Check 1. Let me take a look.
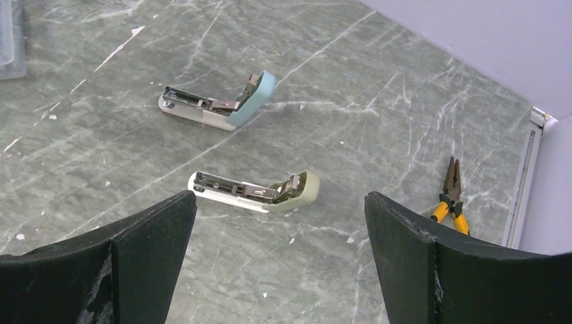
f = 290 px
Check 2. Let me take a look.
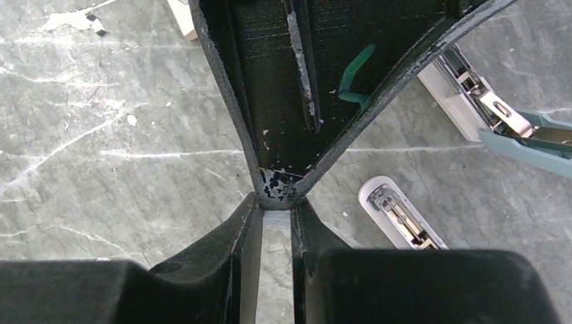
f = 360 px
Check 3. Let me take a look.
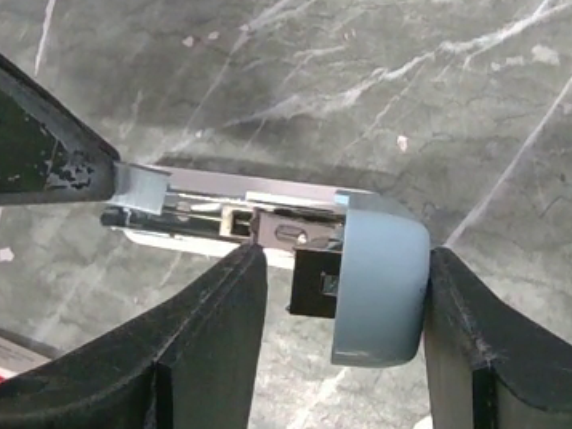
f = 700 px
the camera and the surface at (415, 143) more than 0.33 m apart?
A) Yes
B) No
B)

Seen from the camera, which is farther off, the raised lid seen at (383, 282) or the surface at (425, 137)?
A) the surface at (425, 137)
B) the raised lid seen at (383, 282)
A)

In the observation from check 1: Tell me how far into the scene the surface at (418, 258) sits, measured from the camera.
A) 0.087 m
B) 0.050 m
A)

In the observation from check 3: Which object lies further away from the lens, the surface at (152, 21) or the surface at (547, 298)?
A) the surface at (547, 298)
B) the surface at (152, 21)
B)

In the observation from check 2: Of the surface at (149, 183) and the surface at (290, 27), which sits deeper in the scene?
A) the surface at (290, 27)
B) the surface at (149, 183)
B)

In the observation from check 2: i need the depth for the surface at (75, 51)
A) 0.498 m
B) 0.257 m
B)

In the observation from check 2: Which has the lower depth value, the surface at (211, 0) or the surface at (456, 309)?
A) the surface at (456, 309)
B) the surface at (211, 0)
A)

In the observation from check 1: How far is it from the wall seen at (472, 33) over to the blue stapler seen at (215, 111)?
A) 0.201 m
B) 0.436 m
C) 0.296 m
B)

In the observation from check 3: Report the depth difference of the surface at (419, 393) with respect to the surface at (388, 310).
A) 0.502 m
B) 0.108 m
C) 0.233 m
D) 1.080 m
B)

